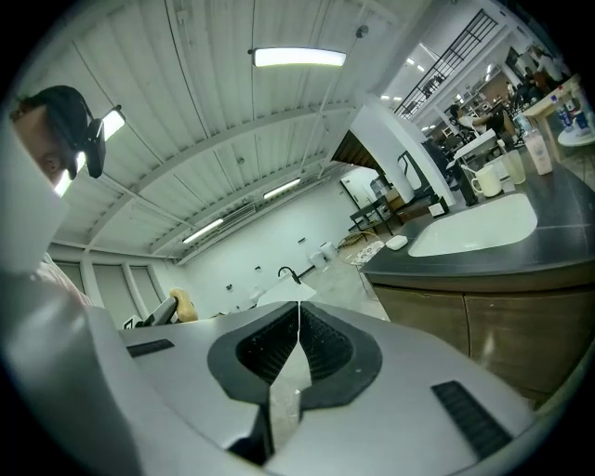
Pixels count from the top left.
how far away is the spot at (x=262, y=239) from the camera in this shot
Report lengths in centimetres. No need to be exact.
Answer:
Roughly 437 centimetres.
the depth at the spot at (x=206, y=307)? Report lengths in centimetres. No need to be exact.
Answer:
Roughly 374 centimetres.
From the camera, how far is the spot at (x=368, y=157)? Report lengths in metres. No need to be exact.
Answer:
Roughly 4.02 metres.
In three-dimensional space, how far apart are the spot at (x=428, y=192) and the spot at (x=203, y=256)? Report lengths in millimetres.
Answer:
Roughly 6165 millimetres.
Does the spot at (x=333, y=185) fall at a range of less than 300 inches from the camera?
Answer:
Yes.
